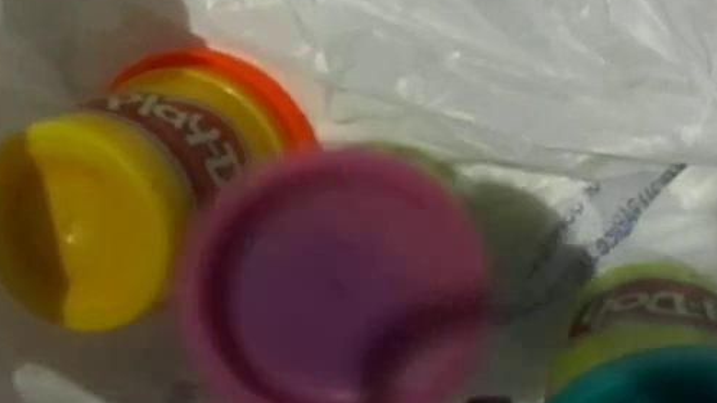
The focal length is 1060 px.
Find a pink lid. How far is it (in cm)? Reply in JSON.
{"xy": [337, 260], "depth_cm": 16.5}
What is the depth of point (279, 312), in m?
0.165
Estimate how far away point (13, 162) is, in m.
0.182
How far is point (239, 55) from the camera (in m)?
0.224
